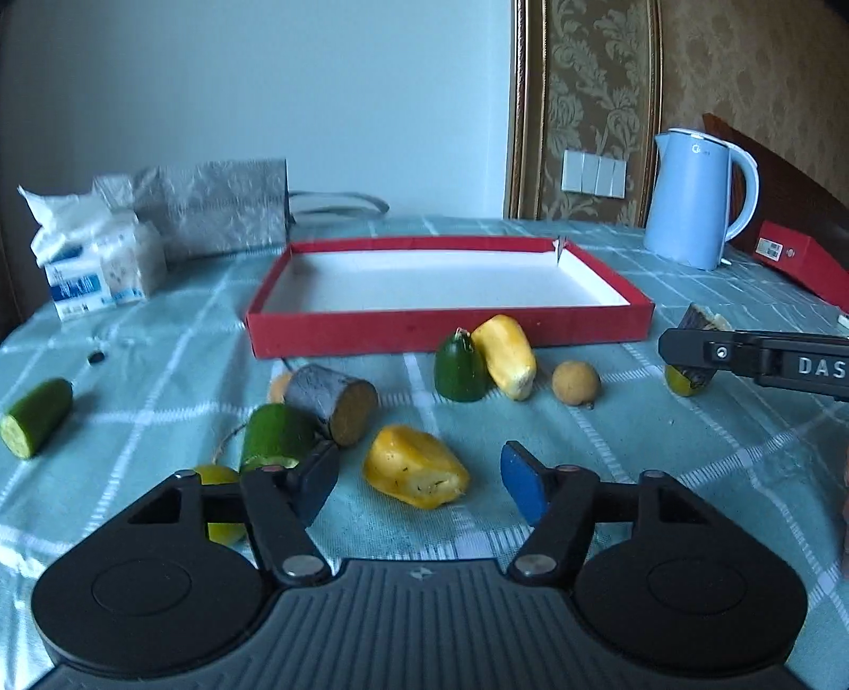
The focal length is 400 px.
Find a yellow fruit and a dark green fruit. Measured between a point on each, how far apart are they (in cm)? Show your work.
Yellow fruit: at (499, 338), depth ≈ 23.1 cm
Dark green fruit: at (461, 377), depth ≈ 22.1 cm
Offset in the image plane ≈ 3.2 cm
Depth offset = 23.1 − 22.1 = 1.0 cm
Distance = √(offset in the image plane² + depth offset²) = √(3.2² + 1.0²) = 3.4 cm
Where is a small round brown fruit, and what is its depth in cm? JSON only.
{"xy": [576, 384], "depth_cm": 22.0}
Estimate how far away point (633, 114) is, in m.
0.686
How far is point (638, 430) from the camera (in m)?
0.209
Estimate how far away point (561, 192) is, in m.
0.753
